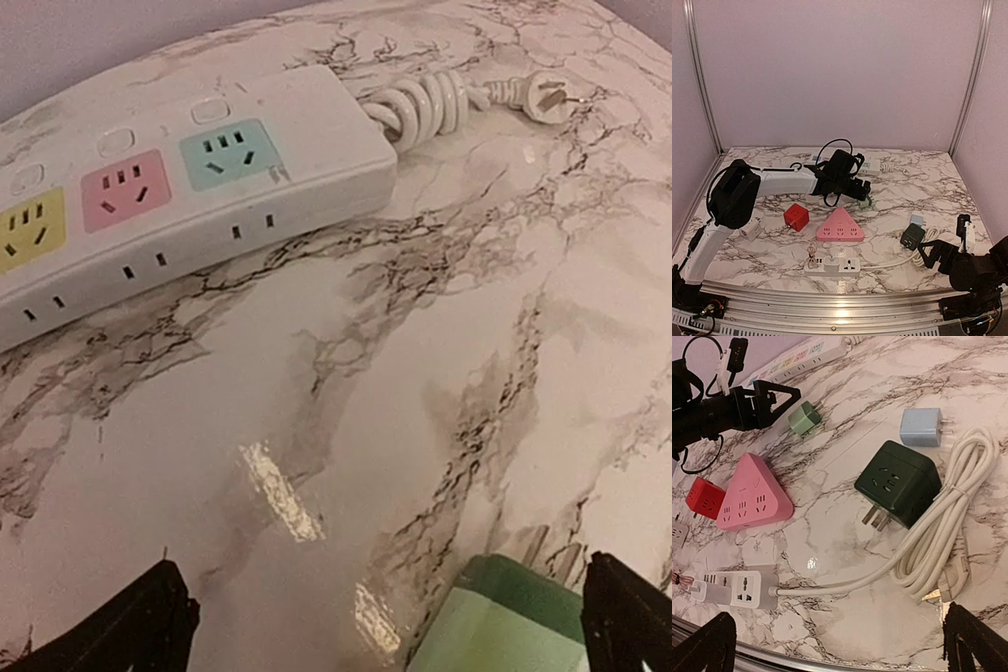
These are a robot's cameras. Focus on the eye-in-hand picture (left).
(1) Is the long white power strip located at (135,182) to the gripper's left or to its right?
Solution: left
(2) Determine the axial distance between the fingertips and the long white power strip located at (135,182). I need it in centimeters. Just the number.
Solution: 10.2
